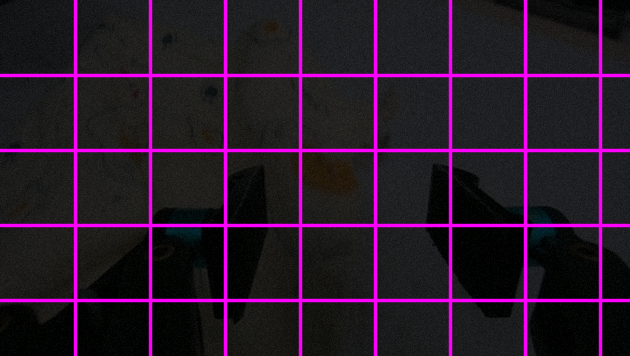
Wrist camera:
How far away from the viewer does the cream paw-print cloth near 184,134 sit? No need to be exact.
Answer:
19cm or so.
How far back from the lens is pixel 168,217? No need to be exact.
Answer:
Around 7cm.
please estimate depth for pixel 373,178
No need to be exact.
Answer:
Close to 19cm.
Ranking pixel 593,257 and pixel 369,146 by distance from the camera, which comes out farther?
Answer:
Farther: pixel 369,146
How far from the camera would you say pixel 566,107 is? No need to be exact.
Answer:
Its depth is about 23cm.
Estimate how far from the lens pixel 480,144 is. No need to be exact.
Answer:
Its depth is about 21cm.
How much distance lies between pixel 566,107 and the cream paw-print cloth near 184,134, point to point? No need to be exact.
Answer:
That's roughly 26cm.
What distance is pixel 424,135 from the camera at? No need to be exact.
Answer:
About 21cm from the camera.
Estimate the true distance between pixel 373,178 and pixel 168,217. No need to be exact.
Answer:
I'd say 13cm.
